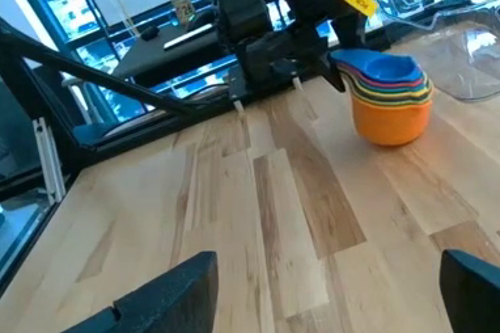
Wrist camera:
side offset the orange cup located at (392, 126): Right: 9 cm.
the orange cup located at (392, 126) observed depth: 43 cm.
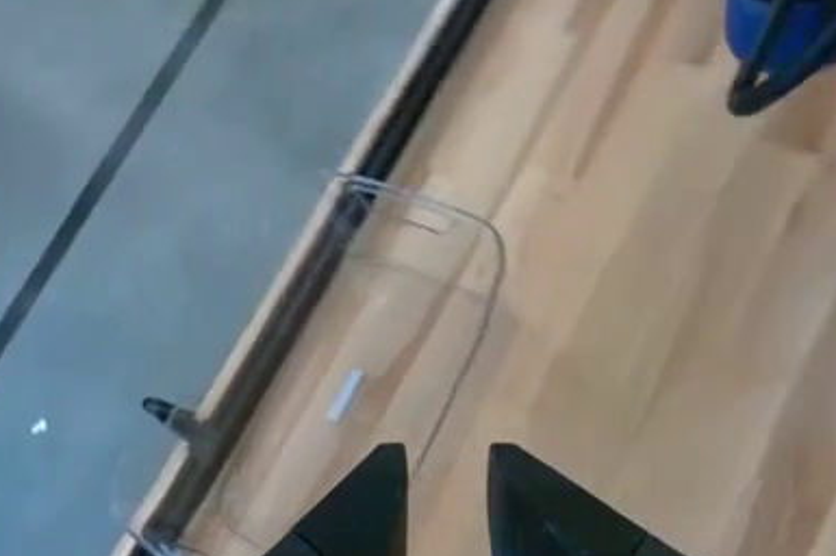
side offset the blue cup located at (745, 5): Right: 17 cm.
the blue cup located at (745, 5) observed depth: 35 cm.
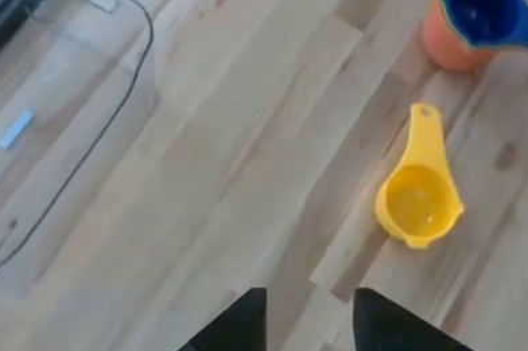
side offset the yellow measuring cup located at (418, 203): Right: 13 cm.
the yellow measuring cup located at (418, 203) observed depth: 43 cm.
